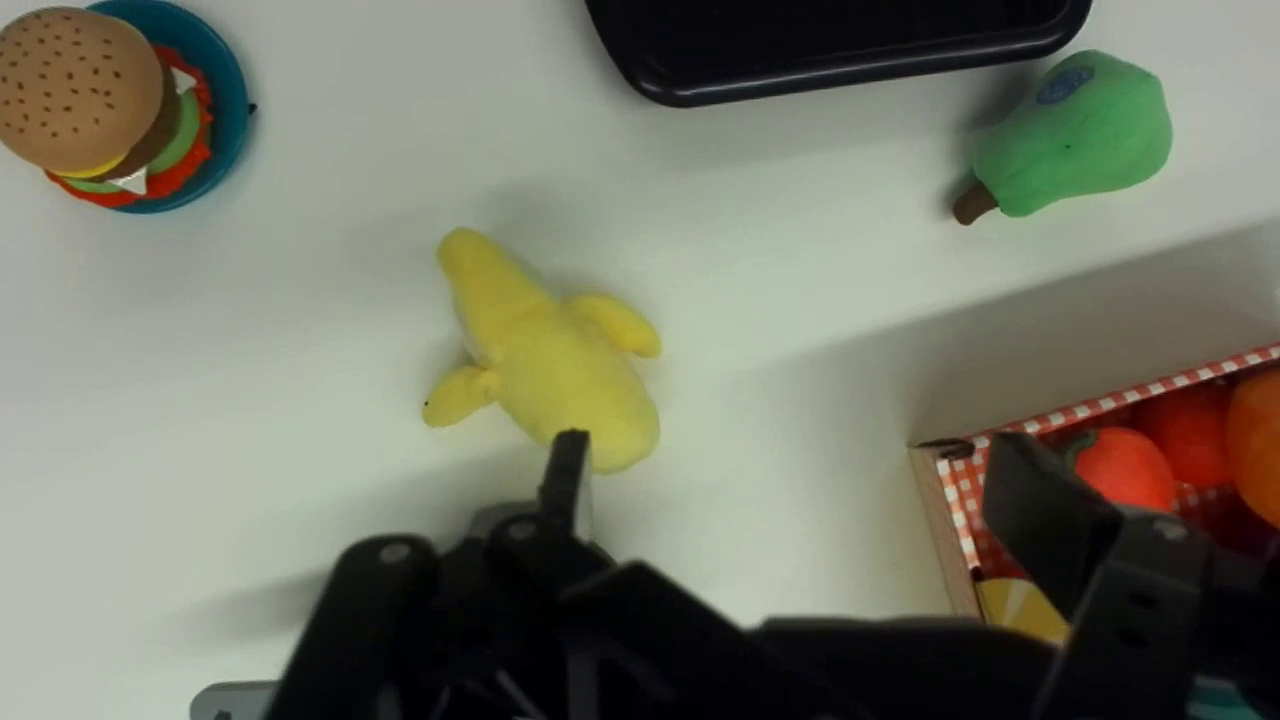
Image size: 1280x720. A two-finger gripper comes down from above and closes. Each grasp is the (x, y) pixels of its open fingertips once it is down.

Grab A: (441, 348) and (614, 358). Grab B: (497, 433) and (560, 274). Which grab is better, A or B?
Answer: B

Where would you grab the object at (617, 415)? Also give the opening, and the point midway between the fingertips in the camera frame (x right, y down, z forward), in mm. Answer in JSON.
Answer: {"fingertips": [[526, 455], [573, 279]], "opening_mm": 85, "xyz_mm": [-44, 3, 343]}

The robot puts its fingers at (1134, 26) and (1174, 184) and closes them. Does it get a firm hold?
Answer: No

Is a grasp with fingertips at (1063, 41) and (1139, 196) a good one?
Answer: Yes

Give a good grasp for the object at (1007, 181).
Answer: [[1055, 45], [1072, 211]]

